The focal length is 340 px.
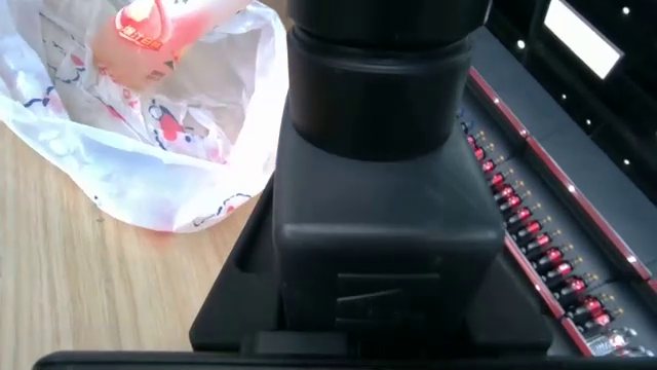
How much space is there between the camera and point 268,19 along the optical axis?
0.395m

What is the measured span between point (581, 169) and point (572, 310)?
2.420ft

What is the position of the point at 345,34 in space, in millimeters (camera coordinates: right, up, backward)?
(3, 23, -51)

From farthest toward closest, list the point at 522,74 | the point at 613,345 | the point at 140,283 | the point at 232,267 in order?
the point at 522,74, the point at 613,345, the point at 140,283, the point at 232,267

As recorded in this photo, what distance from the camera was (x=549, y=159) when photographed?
5.882 ft

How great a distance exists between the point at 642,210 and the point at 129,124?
225.1 centimetres

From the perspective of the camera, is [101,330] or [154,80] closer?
[101,330]

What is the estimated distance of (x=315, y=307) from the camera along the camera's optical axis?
0.205ft

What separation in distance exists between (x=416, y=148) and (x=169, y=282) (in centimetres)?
23.8

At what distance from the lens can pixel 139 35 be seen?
30.2cm

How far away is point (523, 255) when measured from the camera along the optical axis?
1663 mm

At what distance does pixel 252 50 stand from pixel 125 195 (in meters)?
0.256

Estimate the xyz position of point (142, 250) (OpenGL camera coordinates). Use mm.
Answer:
(-133, -45, -240)

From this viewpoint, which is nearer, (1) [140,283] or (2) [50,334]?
(2) [50,334]

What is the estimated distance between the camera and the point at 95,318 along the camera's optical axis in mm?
188

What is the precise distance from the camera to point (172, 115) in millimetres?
364

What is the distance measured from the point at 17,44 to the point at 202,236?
18.8 cm

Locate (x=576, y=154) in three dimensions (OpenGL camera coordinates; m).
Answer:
(1.353, 0.180, -1.824)

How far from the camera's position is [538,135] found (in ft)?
6.170

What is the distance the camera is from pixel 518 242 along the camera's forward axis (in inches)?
67.78

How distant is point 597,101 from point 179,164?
3.340 m

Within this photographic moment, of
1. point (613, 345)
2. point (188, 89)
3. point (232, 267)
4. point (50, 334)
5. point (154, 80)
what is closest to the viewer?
point (232, 267)

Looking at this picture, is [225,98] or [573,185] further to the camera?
[573,185]
